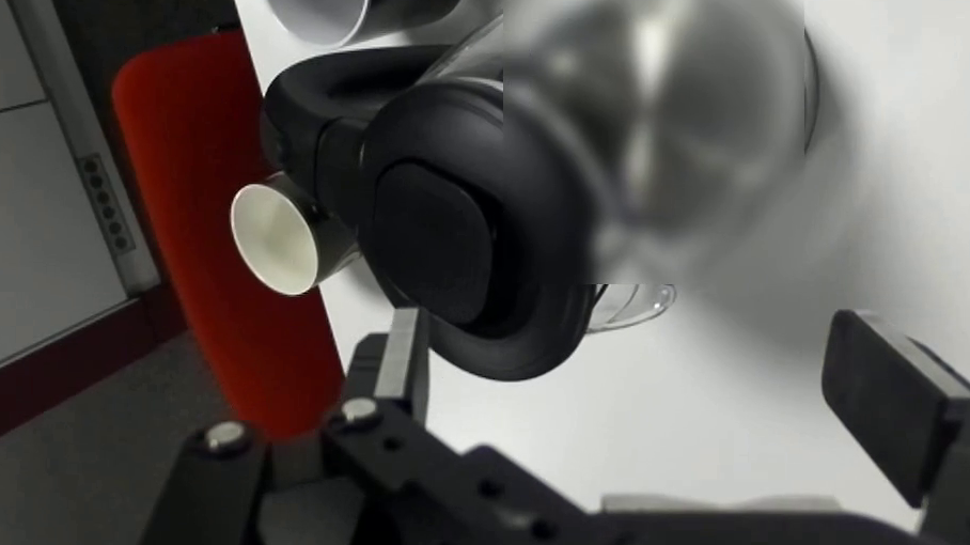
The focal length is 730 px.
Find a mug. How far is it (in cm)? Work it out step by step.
Pixel: (276, 239)
Edge pixels: (238, 190), (326, 278)
Apparent span = √((326 − 238)² + (278 − 190)²) = 124 px
Actual span ≈ 9.4 cm
Distance from the camera = focal length × actual span ÷ apparent span = 730 × 9.4 ÷ 124 = 55.3 cm
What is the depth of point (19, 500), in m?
3.87
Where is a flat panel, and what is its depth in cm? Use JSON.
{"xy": [433, 243], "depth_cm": 25.6}
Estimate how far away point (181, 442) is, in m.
2.55
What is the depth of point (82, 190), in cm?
203.9
